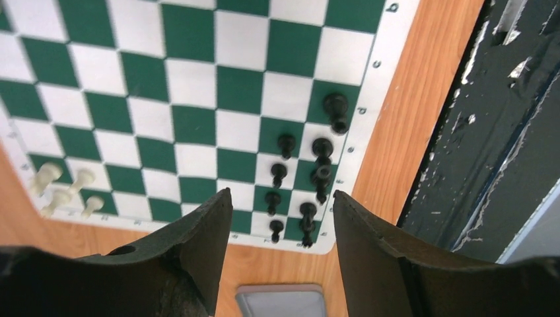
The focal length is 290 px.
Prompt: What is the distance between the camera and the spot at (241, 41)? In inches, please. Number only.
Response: 8.0

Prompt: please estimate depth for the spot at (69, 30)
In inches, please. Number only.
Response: 8.0

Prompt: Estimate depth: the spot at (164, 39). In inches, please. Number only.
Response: 8.1

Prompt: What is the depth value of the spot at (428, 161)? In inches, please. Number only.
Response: 10.0

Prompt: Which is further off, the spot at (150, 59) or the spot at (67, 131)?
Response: spot at (67, 131)

